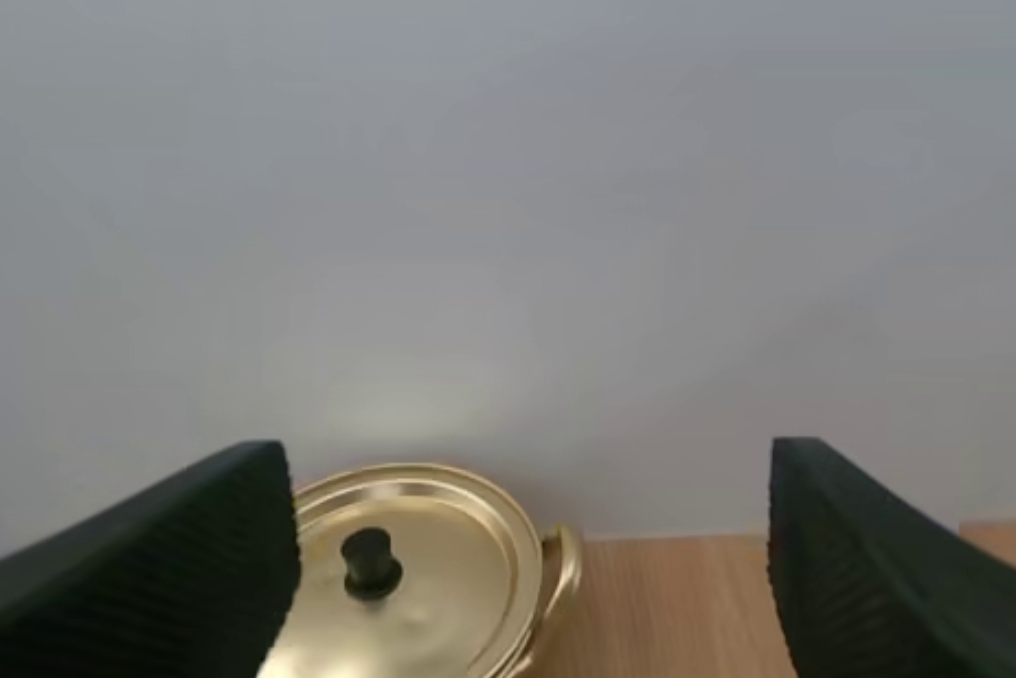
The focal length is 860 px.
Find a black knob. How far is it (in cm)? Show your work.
Pixel: (369, 560)
Edge pixels: (367, 527), (376, 599)
Span in the image = √((376 - 367)² + (599 - 527)²) = 73 px
Actual span ≈ 3.5 cm
Distance = focal length · actual span / span in the image = 860 · 3.5 / 73 = 41.2 cm
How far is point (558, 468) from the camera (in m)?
0.508
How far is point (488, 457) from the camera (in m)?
0.501
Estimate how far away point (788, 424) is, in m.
0.499
